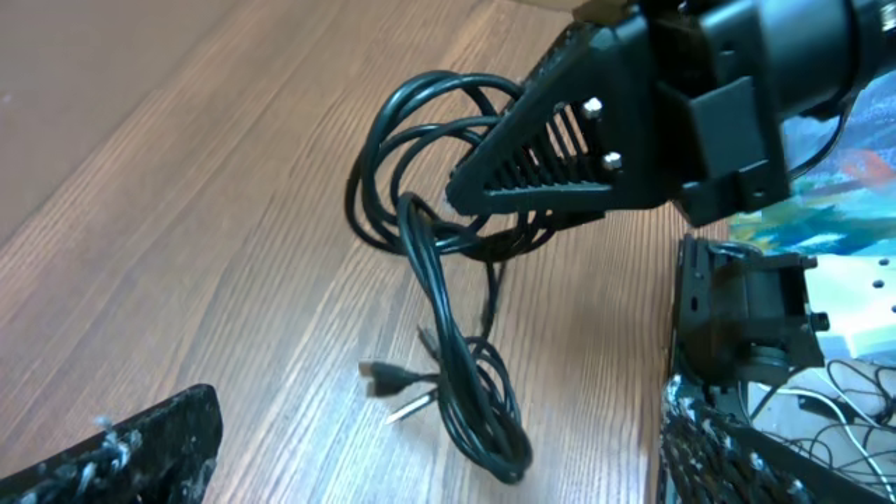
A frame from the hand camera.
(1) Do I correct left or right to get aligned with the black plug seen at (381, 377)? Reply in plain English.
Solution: The lateral correction needed for the black plug seen at (381, 377) is to the left.
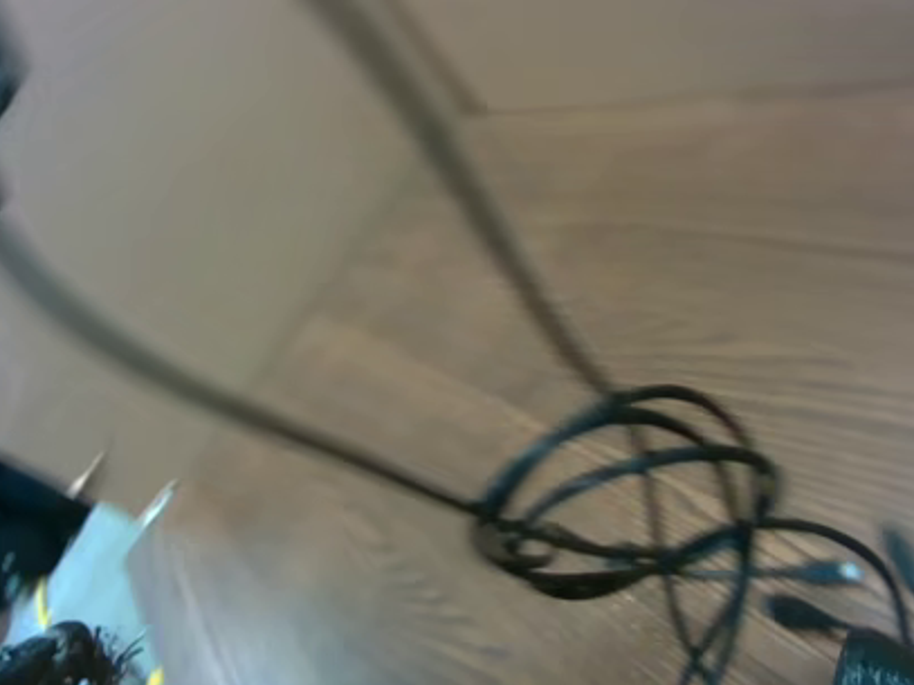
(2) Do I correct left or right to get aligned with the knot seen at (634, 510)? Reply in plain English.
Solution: The lateral correction needed for the knot seen at (634, 510) is to the right.
